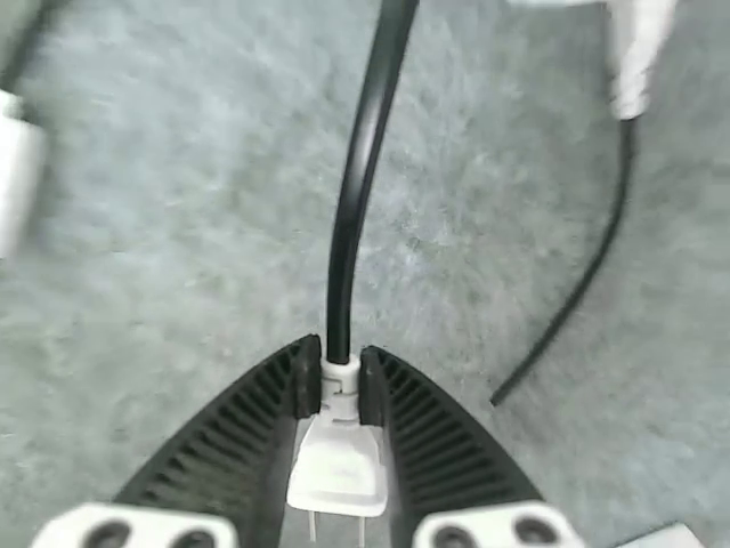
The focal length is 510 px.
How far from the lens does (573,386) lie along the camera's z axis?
8.97 inches

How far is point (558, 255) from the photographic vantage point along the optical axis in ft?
0.681

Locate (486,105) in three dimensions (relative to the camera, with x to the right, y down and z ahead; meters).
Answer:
(0.040, -0.061, 0.187)

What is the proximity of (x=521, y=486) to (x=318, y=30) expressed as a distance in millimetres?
155

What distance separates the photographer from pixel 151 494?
7.9cm

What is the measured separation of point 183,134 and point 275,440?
13.0cm

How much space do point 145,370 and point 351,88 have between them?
0.138m

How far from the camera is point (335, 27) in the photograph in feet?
0.574

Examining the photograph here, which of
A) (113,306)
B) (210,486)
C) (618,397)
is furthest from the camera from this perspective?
(618,397)

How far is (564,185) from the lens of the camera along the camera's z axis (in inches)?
7.81

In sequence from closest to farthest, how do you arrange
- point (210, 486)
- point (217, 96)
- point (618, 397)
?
point (210, 486) → point (217, 96) → point (618, 397)

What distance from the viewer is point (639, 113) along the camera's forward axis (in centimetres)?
17.9

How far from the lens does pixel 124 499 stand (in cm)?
7.6

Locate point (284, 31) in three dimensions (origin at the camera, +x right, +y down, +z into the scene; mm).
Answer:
(-31, -82, 174)

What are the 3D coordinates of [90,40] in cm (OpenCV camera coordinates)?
(-9.5, -7.8, 17.1)

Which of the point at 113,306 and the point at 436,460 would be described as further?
the point at 113,306

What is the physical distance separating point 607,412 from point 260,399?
0.187m

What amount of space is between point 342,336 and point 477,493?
4.5 centimetres

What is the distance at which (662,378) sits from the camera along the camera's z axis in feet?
0.754

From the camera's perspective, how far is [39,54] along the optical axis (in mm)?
170

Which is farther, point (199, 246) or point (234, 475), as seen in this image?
point (199, 246)

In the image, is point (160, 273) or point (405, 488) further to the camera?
point (160, 273)
